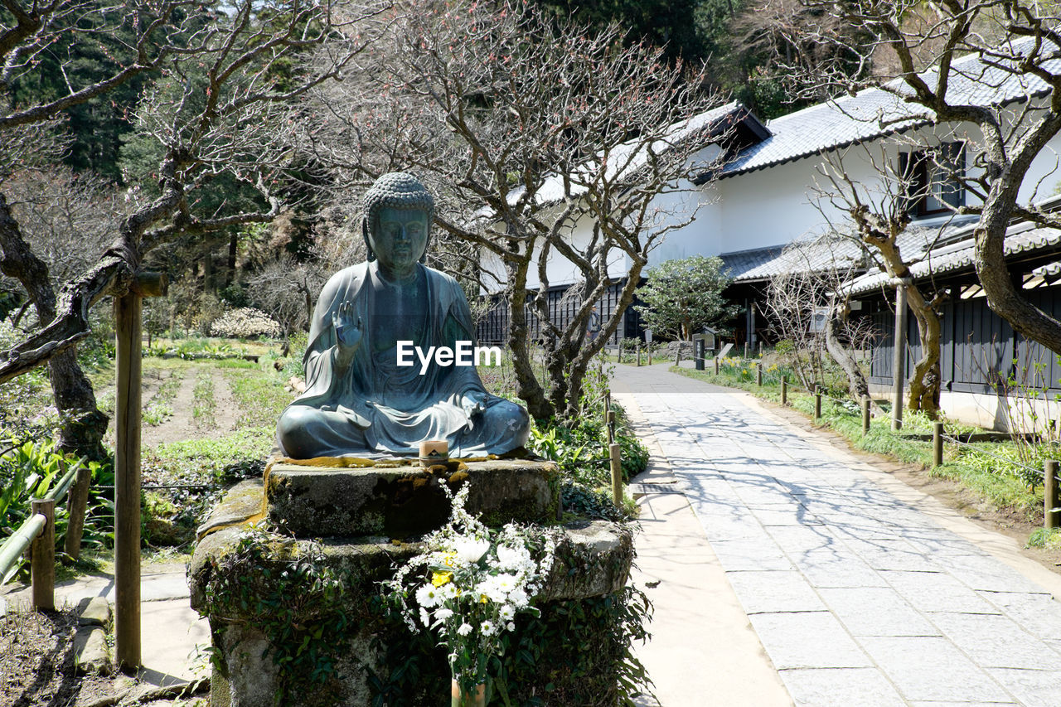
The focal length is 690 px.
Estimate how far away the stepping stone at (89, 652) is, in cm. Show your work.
Edges: (92, 625), (92, 672)
Physical span: about 25.5 cm
Apparent span = 672 - 625 = 47 px
Distance = focal length * physical span / apparent span = 690 * 25.5 / 47 = 374.4 cm
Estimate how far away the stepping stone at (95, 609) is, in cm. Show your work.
Edges: (76, 611), (110, 611)
Physical span: about 21.2 cm
Apparent span = 110 - 76 = 34 px
Distance = focal length * physical span / apparent span = 690 * 21.2 / 34 = 430.2 cm
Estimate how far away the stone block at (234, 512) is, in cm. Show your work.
Edges: (197, 528), (263, 495)
Physical span: about 35.0 cm
Apparent span = sqrt((263 - 197)^2 + (528 - 495)^2) = 74 px
Distance = focal length * physical span / apparent span = 690 * 35.0 / 74 = 326.4 cm
